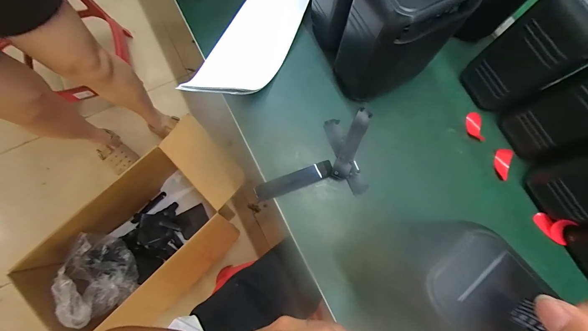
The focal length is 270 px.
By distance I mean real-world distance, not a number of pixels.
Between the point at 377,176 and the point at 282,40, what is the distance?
12.23 inches

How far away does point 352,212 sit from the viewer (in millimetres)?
346

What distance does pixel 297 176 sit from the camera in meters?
0.338

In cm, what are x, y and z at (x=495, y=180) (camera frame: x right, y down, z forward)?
(26.5, 2.0, 35.1)

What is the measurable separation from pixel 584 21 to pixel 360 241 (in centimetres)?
30.4

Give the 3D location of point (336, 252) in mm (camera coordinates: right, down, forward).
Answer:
(55, 111, 344)

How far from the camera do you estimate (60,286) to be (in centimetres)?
67.7

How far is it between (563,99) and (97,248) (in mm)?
1230

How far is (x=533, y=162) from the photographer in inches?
13.36

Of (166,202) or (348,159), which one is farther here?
(166,202)

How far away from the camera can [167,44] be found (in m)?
1.141

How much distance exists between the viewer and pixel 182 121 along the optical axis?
32.13 inches

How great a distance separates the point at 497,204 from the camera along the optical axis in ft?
1.142

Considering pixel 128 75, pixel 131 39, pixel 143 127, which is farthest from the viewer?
pixel 143 127

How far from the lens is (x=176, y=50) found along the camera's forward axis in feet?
3.873

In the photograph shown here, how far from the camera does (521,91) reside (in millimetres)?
309

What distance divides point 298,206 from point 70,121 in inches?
31.42

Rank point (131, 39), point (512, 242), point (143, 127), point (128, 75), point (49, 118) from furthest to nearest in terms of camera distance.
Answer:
point (143, 127) > point (131, 39) > point (128, 75) > point (49, 118) > point (512, 242)

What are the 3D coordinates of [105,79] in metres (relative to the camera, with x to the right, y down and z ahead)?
(-0.575, -0.261, 0.814)

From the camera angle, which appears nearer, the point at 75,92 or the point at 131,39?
the point at 75,92

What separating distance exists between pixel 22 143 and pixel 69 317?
2.951 feet

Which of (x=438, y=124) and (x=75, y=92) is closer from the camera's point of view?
(x=438, y=124)

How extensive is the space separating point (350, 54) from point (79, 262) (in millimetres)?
1029
